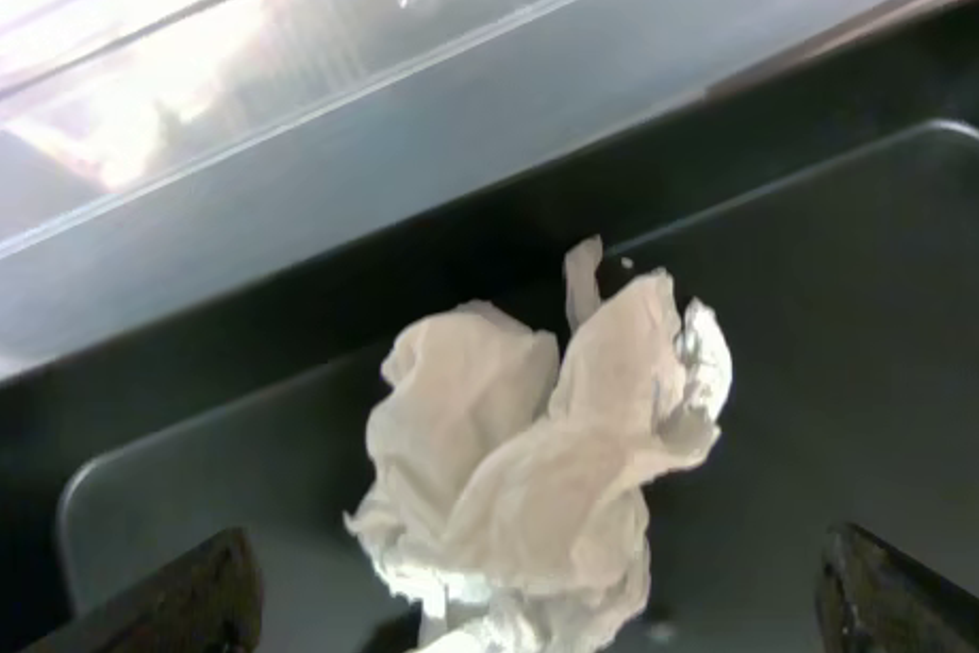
Laying a cloth over one half of the frame, right or left, which half leaves the part of the black tray at (931, 201) covered? right
To keep the part of the black tray at (931, 201) in the shot while discarding one half, right or left, which half goes? left
